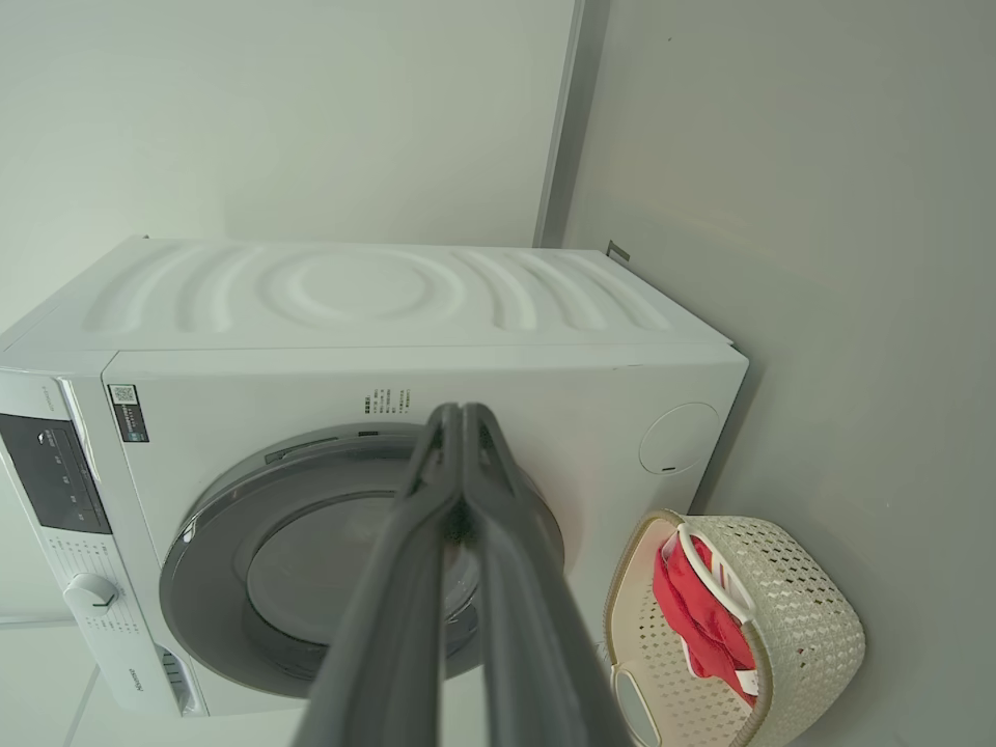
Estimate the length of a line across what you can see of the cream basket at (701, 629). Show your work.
True size ~ 28.0 cm
Edges: (606, 629), (861, 629)
Size in pixels = 861 - 606 = 255 px
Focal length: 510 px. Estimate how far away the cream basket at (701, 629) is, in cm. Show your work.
Distance from the camera = focal length * true size / size in pixels = 510 * 28.0 / 255 = 56.0 cm
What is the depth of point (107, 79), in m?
0.754
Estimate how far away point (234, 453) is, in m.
0.488
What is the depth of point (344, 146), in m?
0.867
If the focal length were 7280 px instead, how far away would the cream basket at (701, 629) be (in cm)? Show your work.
Distance from the camera = focal length * true size / size in pixels = 7280 * 28.0 / 255 = 799.4 cm
